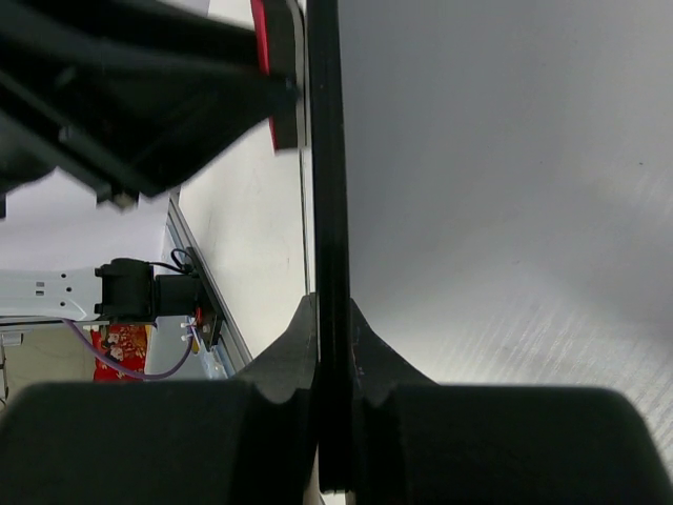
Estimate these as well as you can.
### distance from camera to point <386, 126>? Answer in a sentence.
The depth at point <386, 126> is 28.2 centimetres.

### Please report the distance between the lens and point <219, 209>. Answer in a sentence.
From where the picture was taken, point <219, 209> is about 58.5 centimetres away.

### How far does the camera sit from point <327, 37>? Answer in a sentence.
The distance from the camera to point <327, 37> is 10.1 centimetres.

